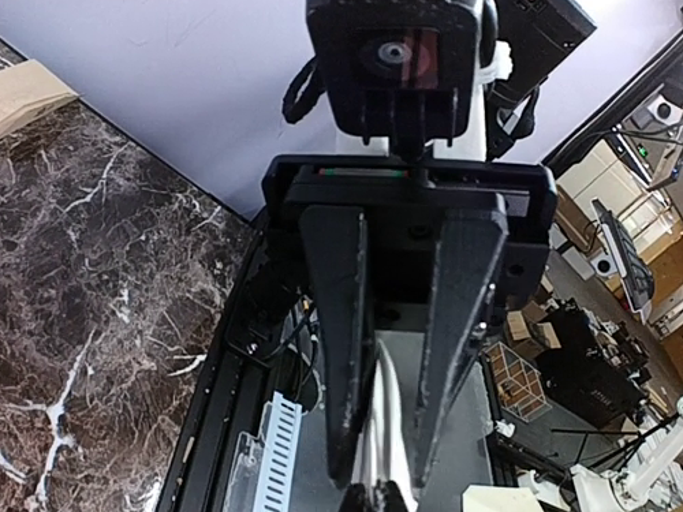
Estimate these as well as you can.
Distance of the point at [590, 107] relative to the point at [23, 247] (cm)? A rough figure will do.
~77 centimetres.

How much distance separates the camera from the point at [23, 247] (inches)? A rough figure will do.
~16 inches.

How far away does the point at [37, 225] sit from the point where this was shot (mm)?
~429 millimetres.

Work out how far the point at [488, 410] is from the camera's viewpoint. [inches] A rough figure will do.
~32 inches.

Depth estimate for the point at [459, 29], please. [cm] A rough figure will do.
~9 centimetres.

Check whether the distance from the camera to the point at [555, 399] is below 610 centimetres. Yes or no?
Yes.

